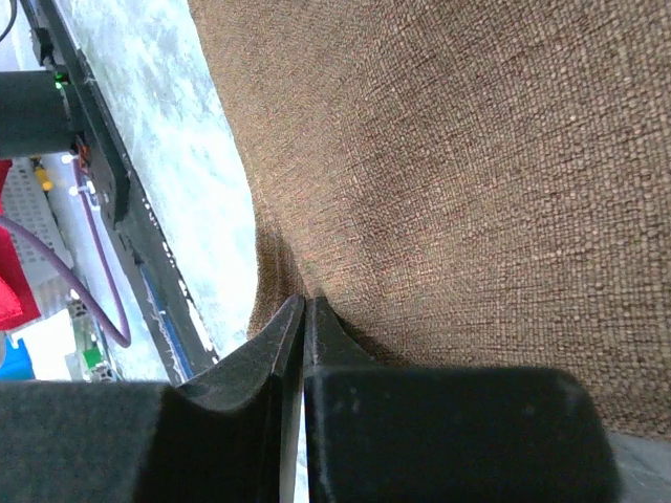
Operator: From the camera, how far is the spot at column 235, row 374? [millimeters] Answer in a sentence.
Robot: The estimated depth of the spot at column 235, row 374 from the camera is 82 millimeters.
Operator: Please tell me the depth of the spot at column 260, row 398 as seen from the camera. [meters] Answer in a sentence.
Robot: Looking through the camera, the spot at column 260, row 398 is about 0.065 meters away.
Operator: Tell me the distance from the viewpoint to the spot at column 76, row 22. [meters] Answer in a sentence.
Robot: The distance between the lens and the spot at column 76, row 22 is 0.325 meters.
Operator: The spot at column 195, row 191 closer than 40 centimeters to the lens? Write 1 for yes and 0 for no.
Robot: 1
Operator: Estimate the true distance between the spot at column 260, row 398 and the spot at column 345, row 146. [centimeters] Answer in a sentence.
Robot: The vector from the spot at column 260, row 398 to the spot at column 345, row 146 has a length of 7.3 centimeters.
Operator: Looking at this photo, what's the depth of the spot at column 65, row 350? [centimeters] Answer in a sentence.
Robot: Measured from the camera, the spot at column 65, row 350 is 93.3 centimeters away.
